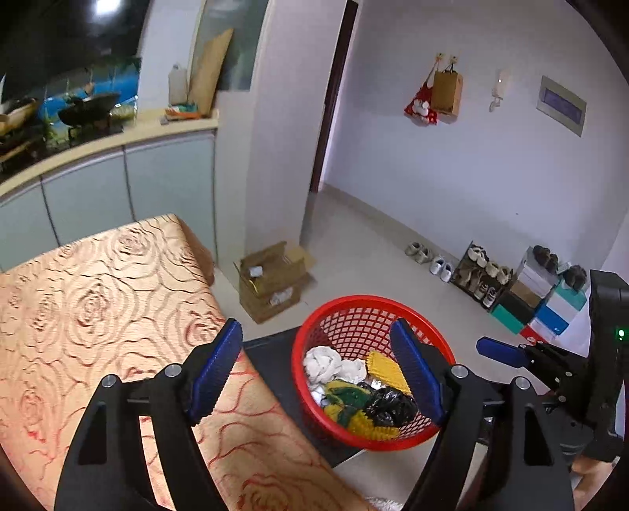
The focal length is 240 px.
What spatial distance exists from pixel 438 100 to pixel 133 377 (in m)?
1.902

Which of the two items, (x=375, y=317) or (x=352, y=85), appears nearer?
(x=375, y=317)

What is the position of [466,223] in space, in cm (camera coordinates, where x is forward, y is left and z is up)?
(151.2, -111.3, 28.0)

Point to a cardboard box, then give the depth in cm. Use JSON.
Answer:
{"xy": [271, 279], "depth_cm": 95.5}

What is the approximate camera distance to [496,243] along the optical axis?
136.7 cm

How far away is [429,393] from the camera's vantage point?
0.227 feet

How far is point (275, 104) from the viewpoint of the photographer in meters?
0.663

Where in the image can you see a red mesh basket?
(311, 334)

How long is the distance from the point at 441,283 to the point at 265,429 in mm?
1626

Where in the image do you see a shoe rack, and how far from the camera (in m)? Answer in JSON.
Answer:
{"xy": [480, 275], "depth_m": 1.353}

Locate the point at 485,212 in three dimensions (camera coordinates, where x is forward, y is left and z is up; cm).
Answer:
(136.9, -120.5, 34.0)

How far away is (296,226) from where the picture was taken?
1108 mm

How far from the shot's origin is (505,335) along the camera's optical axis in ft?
3.874

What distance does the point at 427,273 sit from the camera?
61.76 inches

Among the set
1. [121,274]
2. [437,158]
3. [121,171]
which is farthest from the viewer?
[437,158]

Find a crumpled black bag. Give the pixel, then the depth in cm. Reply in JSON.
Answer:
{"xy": [389, 407], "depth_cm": 23.7}

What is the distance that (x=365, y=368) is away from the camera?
0.967 ft

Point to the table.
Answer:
[98, 299]

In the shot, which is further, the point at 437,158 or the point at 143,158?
the point at 437,158

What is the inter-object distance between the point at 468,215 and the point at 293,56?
152.4cm

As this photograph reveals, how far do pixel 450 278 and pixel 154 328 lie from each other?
172.6 cm

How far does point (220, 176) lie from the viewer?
2.958ft
